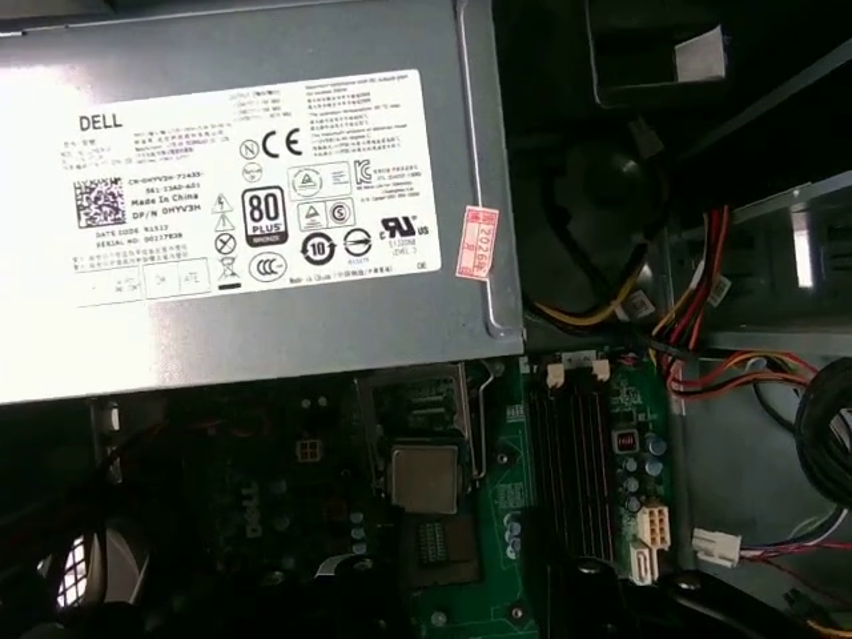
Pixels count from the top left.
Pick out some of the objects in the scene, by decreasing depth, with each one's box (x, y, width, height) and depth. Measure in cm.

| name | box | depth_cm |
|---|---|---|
| green motherboard | [608, 357, 66, 218] | 25.0 |
| green motherboard | [414, 359, 124, 280] | 24.9 |
| white cable connector | [692, 529, 50, 39] | 24.9 |
| black RAM slot | [527, 373, 87, 187] | 24.5 |
| white cable connector | [630, 540, 29, 46] | 24.4 |
| white cable connector | [636, 505, 35, 45] | 23.9 |
| silver CPU chip | [390, 445, 69, 69] | 23.6 |
| black cable coil | [793, 358, 59, 151] | 21.5 |
| yellow wire | [534, 261, 110, 65] | 19.8 |
| silver power supply | [0, 0, 522, 403] | 10.8 |

